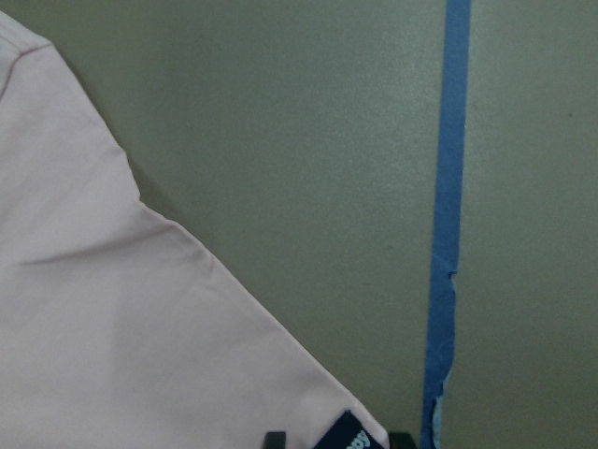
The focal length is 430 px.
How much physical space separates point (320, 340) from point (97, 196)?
10.6 centimetres

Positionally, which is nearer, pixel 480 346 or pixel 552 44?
pixel 480 346

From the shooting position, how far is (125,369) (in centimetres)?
16.2

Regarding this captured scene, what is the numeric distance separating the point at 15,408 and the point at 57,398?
0.017 meters

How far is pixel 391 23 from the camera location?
0.608ft

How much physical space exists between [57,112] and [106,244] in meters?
0.063

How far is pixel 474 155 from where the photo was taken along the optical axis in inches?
6.73

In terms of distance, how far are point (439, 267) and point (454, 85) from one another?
0.248ft

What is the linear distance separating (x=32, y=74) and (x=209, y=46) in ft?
0.259

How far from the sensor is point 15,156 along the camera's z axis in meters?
0.182

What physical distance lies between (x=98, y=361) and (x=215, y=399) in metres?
0.047

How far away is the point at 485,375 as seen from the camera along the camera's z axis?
6.06 inches

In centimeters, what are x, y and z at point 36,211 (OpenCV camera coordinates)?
(-10.8, -0.5, 17.6)

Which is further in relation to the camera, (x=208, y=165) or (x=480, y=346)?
(x=208, y=165)

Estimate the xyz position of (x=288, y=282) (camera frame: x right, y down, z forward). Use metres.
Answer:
(-0.005, 0.023, 0.165)

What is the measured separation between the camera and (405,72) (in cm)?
18.0

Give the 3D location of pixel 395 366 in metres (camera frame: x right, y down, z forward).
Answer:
(0.035, 0.052, 0.157)

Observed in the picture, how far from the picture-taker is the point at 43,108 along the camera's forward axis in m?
0.185

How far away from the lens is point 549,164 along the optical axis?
168 mm

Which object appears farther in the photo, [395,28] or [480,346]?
[395,28]

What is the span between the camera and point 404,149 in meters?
0.173
